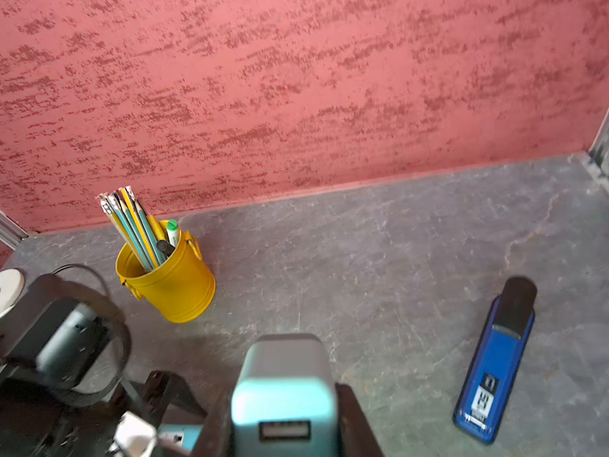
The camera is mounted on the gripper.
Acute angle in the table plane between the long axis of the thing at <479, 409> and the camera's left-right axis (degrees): 55°
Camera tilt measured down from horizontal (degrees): 47°
